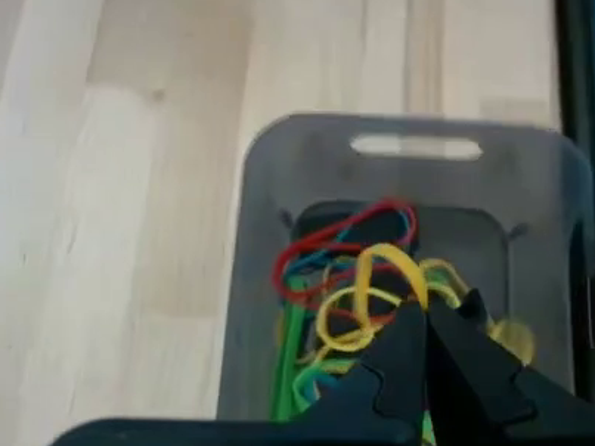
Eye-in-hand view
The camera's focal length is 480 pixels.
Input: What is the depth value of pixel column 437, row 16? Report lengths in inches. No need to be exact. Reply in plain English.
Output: About 12 inches.
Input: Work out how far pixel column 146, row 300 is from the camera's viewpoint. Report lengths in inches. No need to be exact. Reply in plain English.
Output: The depth is 10 inches.
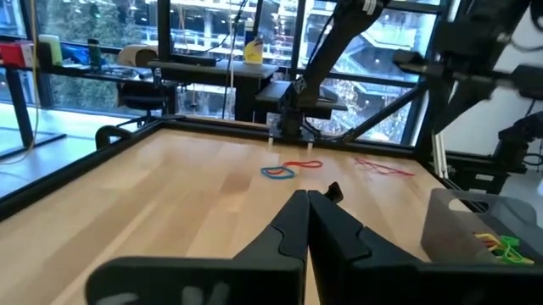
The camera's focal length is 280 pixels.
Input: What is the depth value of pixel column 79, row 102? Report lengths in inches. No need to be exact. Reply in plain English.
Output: About 137 inches.
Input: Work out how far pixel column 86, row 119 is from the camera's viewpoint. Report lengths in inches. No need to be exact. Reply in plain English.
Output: The depth is 139 inches.
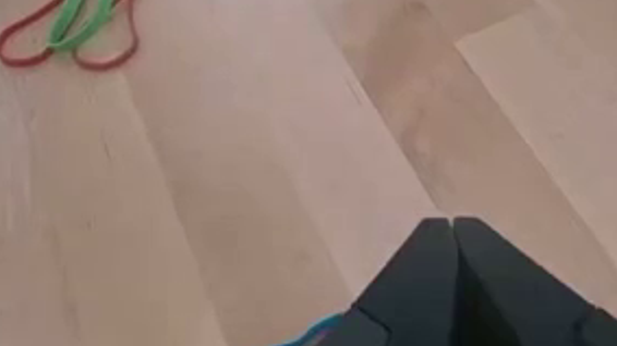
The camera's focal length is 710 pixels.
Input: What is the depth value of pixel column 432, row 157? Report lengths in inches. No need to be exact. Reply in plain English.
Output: About 11 inches.
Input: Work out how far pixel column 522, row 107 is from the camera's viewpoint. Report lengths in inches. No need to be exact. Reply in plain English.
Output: The depth is 12 inches.
